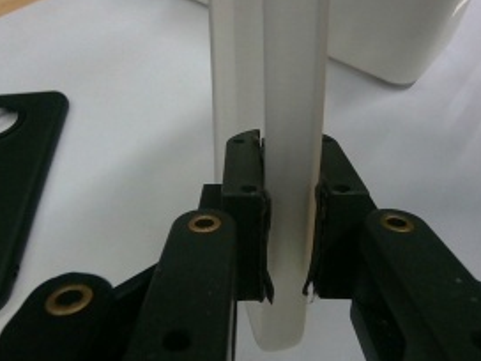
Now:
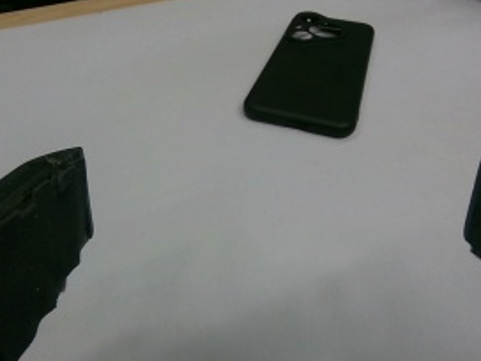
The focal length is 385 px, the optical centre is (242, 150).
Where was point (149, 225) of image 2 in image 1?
out of view
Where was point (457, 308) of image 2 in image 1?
out of view
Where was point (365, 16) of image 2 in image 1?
[67, 70]
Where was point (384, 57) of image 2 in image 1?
[78, 137]
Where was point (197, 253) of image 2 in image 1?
out of view
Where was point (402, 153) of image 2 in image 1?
hidden
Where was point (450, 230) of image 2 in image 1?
out of view
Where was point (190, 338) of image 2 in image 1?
out of view
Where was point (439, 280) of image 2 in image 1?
out of view
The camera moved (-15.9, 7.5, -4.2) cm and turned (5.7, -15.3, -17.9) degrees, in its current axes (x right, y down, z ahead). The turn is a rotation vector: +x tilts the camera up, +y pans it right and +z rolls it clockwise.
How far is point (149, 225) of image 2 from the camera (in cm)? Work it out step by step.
In image 1: out of view, so can't triangulate
Depth by eye ≈ 20.1 cm
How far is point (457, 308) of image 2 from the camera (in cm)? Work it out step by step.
In image 1: out of view, so can't triangulate
Depth by eye ≈ 16.9 cm
